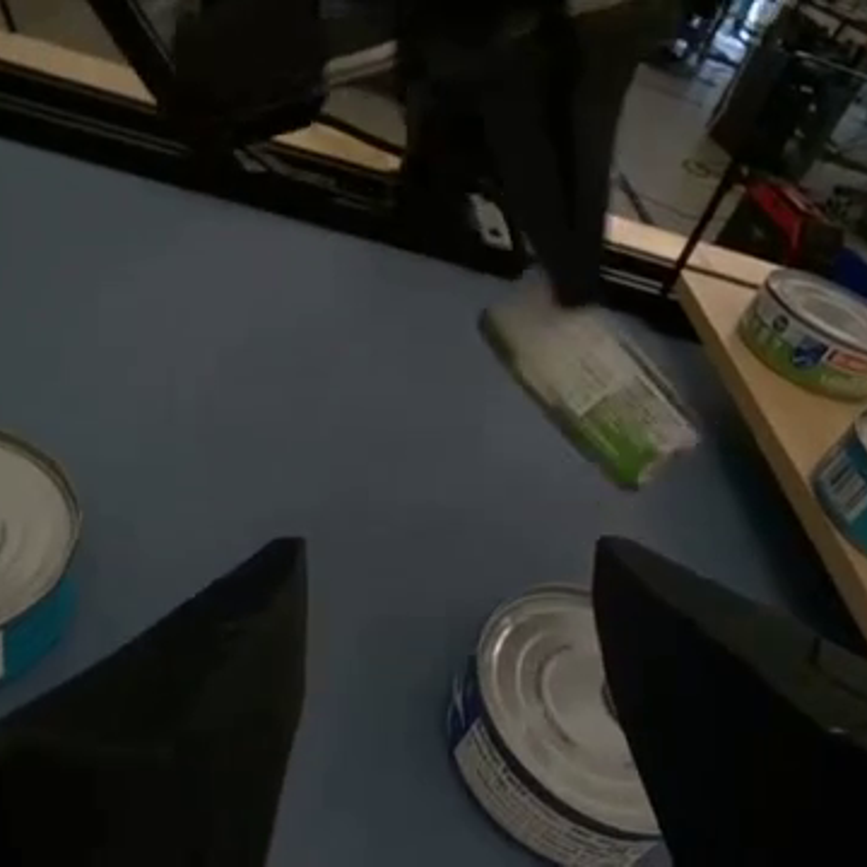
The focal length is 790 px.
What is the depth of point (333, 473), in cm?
33.0
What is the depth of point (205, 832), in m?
0.064
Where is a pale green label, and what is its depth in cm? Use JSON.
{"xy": [596, 396], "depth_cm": 23.5}
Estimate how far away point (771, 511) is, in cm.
40.5
